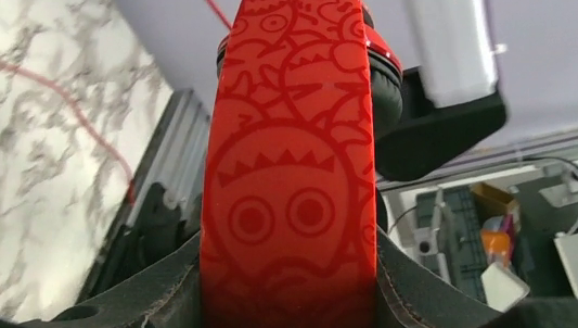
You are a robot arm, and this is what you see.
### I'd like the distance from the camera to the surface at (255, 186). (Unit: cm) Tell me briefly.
That's 9.8 cm.

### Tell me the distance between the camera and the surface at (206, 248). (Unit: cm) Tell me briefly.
Maybe 9.8 cm.

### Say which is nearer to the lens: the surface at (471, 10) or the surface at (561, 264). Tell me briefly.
The surface at (471, 10) sits closer.

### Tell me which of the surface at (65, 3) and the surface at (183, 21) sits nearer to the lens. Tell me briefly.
That would be the surface at (65, 3).

